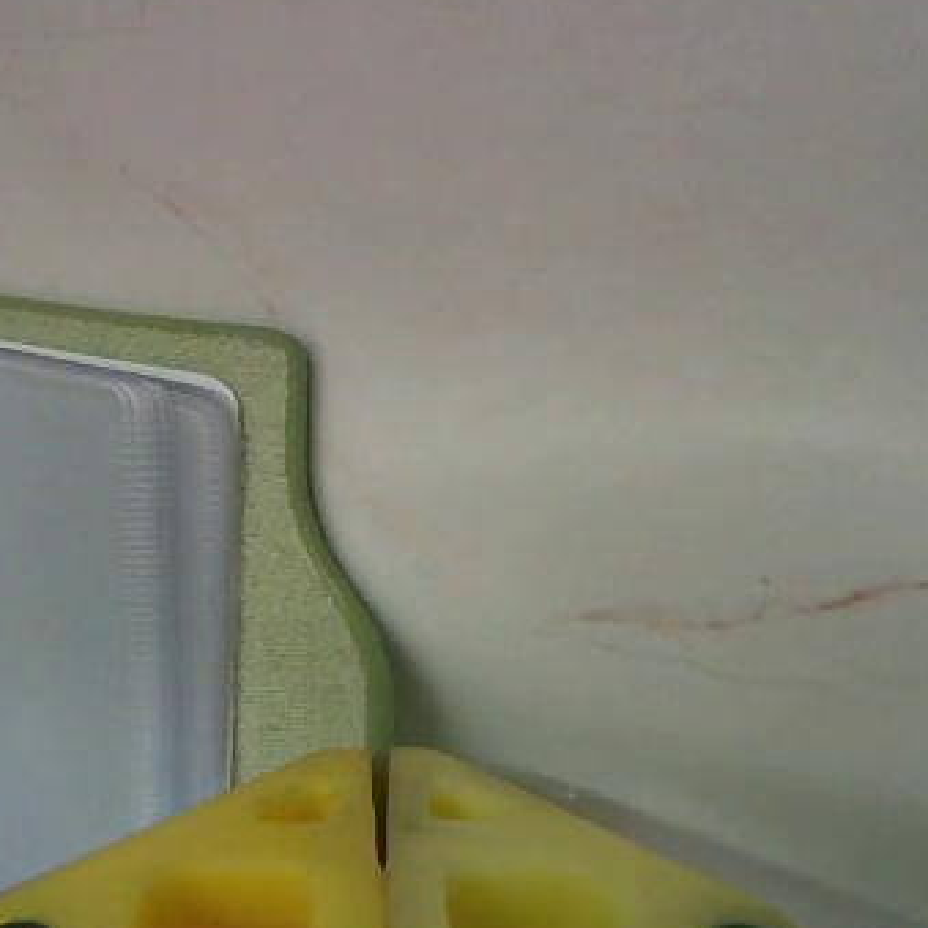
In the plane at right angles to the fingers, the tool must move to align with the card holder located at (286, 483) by 1.0 cm left and 1.5 cm up.
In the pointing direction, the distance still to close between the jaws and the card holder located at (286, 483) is 3.1 cm.
